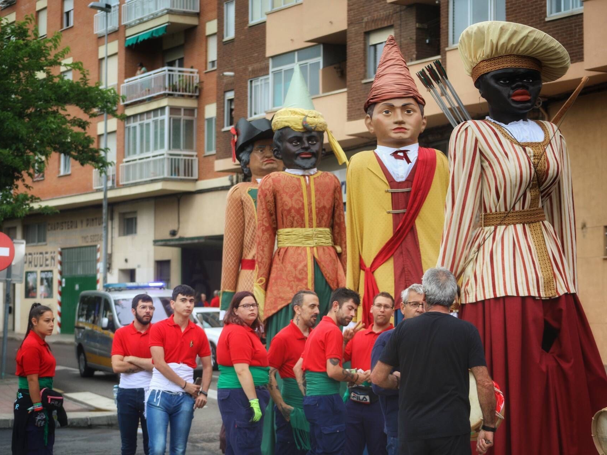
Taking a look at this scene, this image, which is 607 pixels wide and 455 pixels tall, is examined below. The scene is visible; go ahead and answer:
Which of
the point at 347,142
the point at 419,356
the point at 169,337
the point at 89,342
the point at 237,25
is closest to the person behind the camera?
the point at 419,356

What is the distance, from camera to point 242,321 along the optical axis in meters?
7.90

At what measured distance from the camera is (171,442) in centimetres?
835

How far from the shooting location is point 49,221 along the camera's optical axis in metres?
43.4

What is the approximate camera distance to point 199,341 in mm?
8775

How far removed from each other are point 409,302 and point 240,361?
1.90m

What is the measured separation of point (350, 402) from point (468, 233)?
91.8 inches

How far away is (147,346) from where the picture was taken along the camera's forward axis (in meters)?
9.06

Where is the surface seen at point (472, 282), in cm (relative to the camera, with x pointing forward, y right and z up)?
(568, 95, -31)

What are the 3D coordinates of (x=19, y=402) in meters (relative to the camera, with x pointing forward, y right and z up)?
(8.75, -2.46, -1.52)

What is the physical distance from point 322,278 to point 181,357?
1397 mm

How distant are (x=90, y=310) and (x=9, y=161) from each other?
3484mm

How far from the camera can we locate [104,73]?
39.1m

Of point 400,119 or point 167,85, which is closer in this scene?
point 400,119

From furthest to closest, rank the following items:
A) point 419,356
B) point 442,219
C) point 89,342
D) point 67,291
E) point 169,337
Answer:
point 67,291
point 89,342
point 169,337
point 442,219
point 419,356

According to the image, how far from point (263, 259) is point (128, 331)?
169 cm

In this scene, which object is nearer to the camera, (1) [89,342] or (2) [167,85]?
(1) [89,342]

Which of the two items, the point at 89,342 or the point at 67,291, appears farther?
the point at 67,291

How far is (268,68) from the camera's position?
96.9 ft

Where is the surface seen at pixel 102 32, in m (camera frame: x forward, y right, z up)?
(39.20, -7.81, 7.60)

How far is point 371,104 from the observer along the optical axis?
747 cm

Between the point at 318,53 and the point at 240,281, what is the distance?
18.5 m

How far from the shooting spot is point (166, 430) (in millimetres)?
8463
